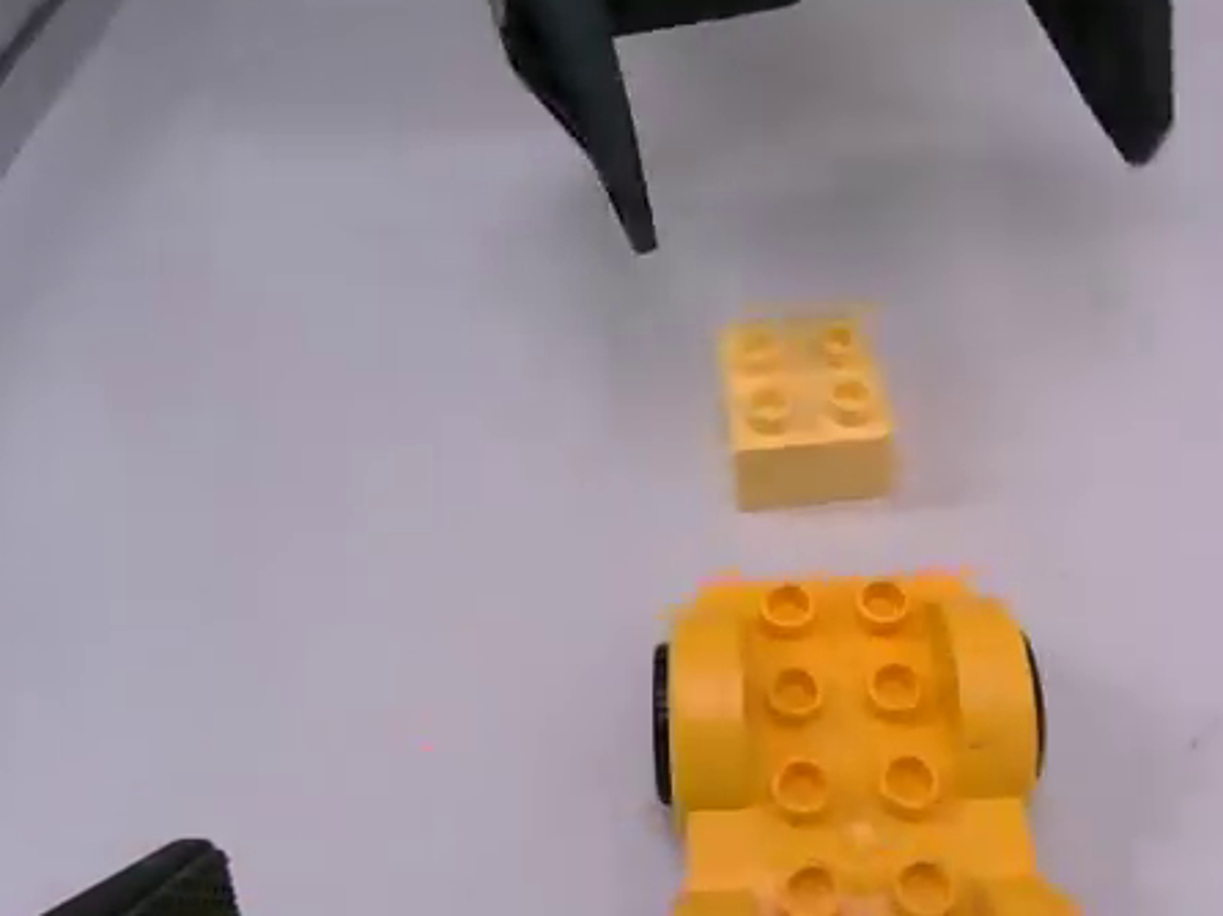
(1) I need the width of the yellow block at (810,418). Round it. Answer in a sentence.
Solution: My estimate is 3 centimeters.
